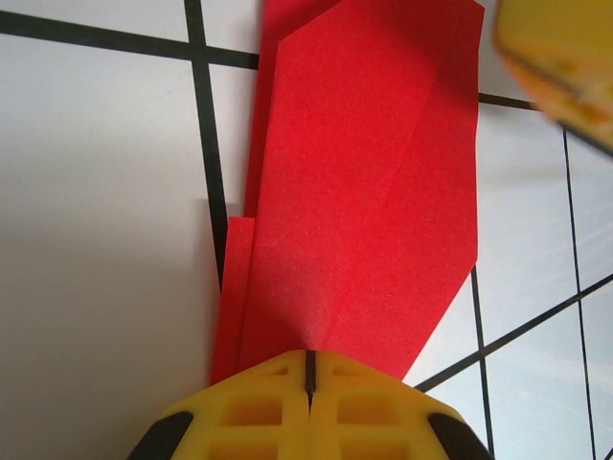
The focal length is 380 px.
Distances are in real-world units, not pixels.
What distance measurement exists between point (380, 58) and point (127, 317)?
0.320 feet

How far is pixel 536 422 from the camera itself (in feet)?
0.562

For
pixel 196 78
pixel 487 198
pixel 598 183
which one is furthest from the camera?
pixel 598 183

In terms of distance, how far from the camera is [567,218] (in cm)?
19.9

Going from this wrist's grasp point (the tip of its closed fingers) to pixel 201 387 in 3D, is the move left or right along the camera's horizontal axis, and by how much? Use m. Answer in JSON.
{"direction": "left", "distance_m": 0.024}

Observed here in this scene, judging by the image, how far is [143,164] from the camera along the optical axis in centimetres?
7.7

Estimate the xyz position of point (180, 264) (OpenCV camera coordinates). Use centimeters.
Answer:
(-2.6, 0.7, 8.1)

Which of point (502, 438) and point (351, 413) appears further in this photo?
point (502, 438)

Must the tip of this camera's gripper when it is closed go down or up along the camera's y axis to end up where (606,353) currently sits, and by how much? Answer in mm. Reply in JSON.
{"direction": "down", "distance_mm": 38}

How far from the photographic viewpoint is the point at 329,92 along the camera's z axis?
0.100 metres

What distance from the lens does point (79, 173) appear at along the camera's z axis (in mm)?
70

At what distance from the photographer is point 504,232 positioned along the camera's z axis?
0.160 m

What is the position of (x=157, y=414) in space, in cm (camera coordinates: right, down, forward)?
(-3.0, 3.7, 7.7)

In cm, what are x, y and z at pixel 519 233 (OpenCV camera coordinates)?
(9.6, 0.0, 16.8)

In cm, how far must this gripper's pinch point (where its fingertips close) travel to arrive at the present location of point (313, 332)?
0.9

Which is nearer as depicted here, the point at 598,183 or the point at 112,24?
the point at 112,24

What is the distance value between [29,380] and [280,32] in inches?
3.63

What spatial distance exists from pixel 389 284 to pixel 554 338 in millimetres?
125

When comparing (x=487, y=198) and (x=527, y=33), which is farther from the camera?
(x=487, y=198)

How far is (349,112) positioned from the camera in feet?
0.343

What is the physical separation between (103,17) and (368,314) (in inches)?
3.70

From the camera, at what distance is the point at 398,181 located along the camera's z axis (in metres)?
0.119

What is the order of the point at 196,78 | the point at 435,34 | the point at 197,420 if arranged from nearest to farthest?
the point at 197,420, the point at 196,78, the point at 435,34

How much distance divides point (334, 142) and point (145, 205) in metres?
0.051

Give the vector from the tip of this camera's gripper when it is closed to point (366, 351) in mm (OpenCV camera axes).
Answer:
(16, 0, 15)

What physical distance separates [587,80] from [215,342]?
0.091m

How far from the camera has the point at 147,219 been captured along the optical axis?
0.077 metres
